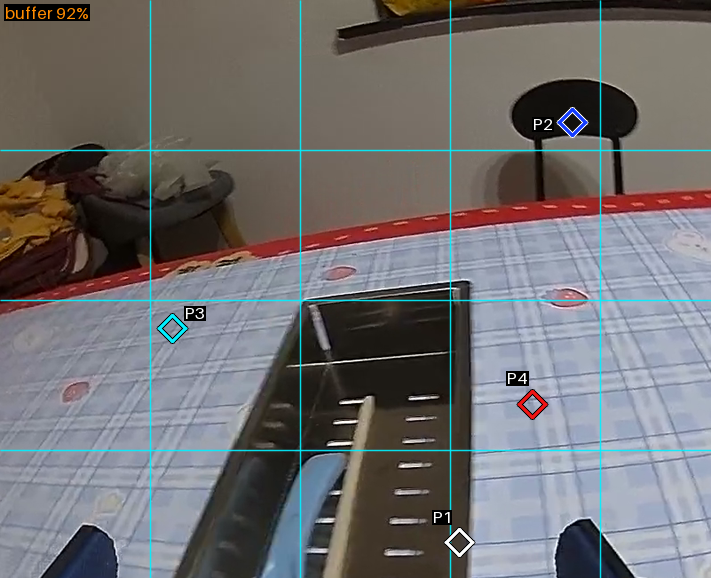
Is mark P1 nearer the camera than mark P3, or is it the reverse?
mark P1
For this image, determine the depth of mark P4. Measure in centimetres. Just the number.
25
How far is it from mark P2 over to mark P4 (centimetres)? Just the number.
84
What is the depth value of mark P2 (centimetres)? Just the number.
94
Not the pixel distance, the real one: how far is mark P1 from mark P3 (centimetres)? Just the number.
33
